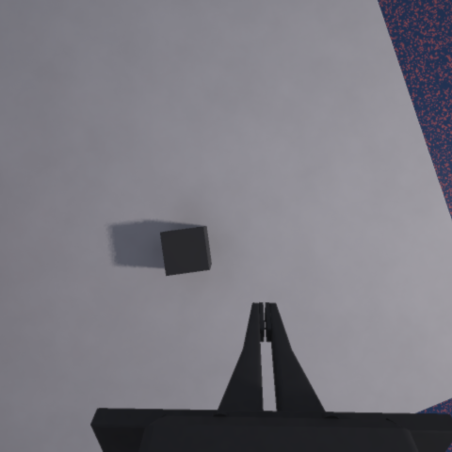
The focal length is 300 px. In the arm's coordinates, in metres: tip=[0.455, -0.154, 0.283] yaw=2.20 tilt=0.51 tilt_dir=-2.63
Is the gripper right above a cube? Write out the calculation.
Cube: pixel (185, 250)
Going straight down, the gripper lands at: (241, 257)
Offset right in the image ≈ -0.061 m
Offset up in the image ≈ 0.013 m
Image right, in the arm's axes = (cos(yaw), sin(yaw)) = (cos(2.20), sin(2.20)) = (-0.589, 0.808)
Image up, in the arm's axes = (-sin(yaw), cos(yaw)) = (-0.808, -0.589)
Move = offset right × image right + offset up × image up = -0.061 × (-0.589, 0.808) + 0.013 × (-0.808, -0.589) = (0.025, -0.057) m
Target = tip + move = (0.455, -0.154) + (0.025, -0.057) = (0.480, -0.211) m
Length of the move = √(0.025² + (-0.057)²) = 0.062 m
Lined up (within 0.02 m)? 0.062 ≥ 0.02, so no
